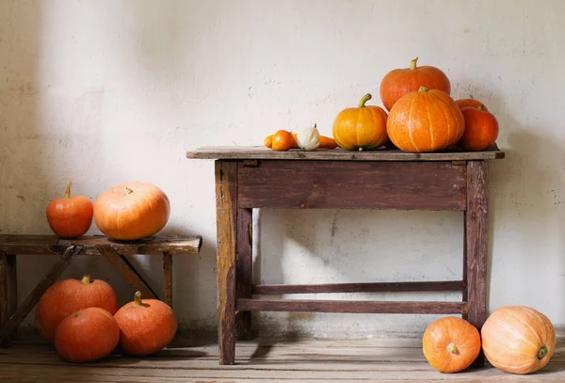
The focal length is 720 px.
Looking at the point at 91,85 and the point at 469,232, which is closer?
the point at 469,232

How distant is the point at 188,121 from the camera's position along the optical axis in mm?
4227

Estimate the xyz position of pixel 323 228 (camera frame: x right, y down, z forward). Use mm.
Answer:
(241, 216, 4262)

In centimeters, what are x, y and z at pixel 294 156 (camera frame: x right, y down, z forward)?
(6, -17, 351)

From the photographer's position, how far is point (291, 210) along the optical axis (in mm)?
4258

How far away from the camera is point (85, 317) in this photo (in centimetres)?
369

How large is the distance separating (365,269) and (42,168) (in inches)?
78.7

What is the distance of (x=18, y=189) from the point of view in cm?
428

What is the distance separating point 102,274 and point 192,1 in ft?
5.56

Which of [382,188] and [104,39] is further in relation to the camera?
[104,39]

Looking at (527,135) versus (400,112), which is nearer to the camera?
(400,112)

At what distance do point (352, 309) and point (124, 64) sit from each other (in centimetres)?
193

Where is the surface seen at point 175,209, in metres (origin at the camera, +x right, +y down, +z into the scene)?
(-0.63, 0.11, 4.29)

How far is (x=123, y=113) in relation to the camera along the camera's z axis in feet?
13.9

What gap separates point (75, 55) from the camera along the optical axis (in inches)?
165

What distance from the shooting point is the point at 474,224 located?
140 inches

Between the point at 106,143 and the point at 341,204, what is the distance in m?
1.53

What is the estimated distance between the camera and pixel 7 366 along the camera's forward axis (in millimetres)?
3736

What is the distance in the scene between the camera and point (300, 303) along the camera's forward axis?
3.66 metres

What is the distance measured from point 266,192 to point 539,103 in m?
1.72

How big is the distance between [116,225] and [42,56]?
1.12m
